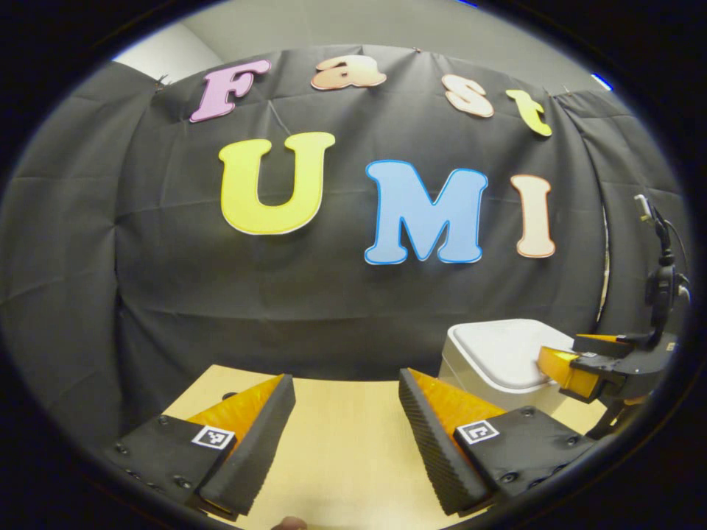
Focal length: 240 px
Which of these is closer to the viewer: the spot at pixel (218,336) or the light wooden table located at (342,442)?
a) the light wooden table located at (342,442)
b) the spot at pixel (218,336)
a)
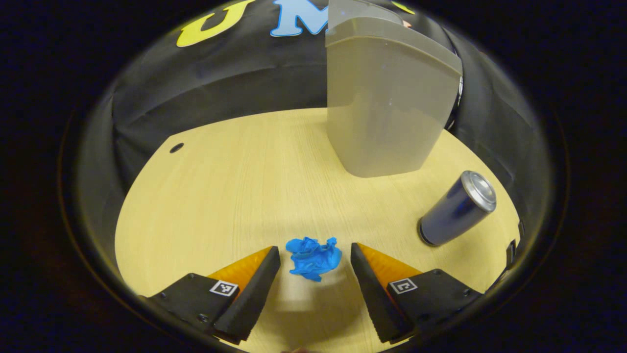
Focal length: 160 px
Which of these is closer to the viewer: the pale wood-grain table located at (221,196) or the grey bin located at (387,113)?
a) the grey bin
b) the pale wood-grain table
a)
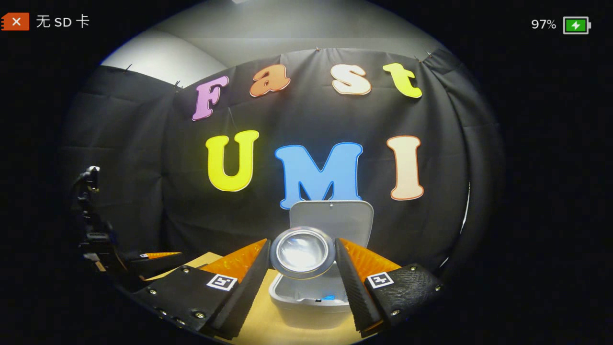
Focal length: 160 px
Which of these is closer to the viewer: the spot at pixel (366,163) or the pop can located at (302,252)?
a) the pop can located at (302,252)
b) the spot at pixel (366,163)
a)
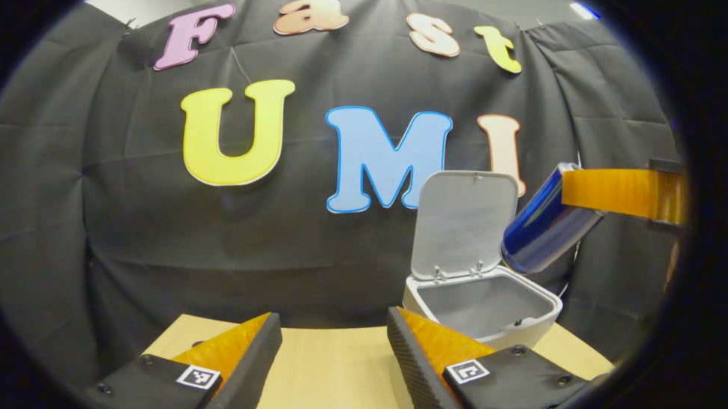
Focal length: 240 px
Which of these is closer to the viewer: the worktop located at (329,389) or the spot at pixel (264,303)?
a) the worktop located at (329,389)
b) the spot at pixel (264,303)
a)
